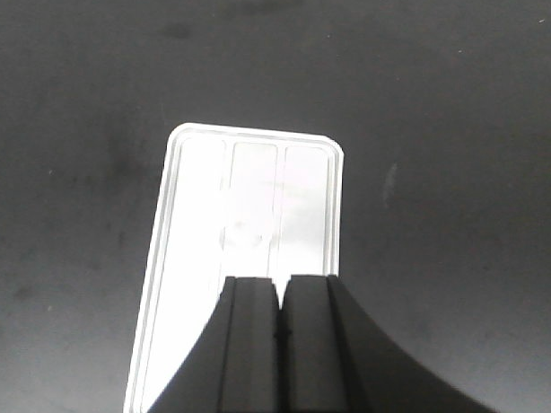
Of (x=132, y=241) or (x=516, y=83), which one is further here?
(x=516, y=83)

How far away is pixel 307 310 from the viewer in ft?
0.304

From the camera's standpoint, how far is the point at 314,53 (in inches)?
16.31

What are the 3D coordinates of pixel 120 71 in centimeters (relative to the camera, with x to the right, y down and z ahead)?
(-14.0, -12.3, 40.1)

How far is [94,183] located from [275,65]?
19.0 centimetres

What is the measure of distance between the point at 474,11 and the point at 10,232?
0.467 m

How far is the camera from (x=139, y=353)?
330 mm

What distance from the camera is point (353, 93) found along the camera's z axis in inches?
15.90

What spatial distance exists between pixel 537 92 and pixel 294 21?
237 mm

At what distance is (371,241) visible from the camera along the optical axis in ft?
1.205

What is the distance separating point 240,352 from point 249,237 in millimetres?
278

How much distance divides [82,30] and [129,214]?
0.186 meters

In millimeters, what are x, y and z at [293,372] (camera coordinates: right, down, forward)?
(3, 28, 78)

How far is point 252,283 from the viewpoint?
0.101 metres

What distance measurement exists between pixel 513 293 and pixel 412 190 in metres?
0.113

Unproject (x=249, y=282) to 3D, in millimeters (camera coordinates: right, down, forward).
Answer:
(-6, 17, 102)

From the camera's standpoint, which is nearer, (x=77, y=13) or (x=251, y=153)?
(x=251, y=153)

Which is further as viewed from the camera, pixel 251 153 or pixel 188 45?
pixel 188 45

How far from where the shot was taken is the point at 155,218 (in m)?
0.357

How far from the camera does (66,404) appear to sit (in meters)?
0.327

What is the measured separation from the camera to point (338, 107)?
1.310ft
